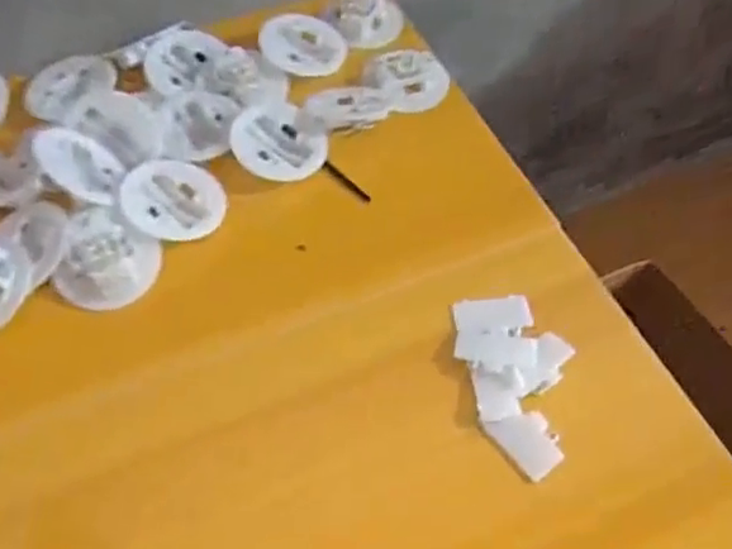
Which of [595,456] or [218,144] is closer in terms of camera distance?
[595,456]

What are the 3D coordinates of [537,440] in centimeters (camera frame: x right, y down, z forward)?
(9.6, 9.4, 41.8)

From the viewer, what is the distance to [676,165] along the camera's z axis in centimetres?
126.5

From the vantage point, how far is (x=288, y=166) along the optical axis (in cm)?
51.8

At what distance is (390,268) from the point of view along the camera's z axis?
486 mm

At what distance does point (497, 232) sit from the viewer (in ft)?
1.647

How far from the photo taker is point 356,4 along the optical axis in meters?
0.608

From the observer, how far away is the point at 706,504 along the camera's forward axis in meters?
0.400

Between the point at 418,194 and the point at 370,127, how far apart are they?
0.213 feet

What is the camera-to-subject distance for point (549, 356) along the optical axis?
443 millimetres

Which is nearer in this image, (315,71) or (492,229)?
(492,229)

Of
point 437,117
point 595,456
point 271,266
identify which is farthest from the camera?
point 437,117

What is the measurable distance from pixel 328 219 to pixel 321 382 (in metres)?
0.119

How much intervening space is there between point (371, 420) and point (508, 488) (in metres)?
0.084

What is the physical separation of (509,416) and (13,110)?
415 millimetres

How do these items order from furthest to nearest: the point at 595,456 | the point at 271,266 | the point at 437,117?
the point at 437,117, the point at 271,266, the point at 595,456

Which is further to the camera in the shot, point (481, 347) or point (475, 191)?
point (475, 191)

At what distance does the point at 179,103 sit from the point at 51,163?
10.7cm

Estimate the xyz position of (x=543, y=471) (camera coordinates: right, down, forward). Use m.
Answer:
(0.098, 0.109, 0.410)

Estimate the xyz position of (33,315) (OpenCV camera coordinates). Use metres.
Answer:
(-0.198, 0.025, 0.444)

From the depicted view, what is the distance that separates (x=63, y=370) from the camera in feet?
1.418

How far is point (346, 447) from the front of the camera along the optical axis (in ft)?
1.380

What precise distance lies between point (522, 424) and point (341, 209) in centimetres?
18.8
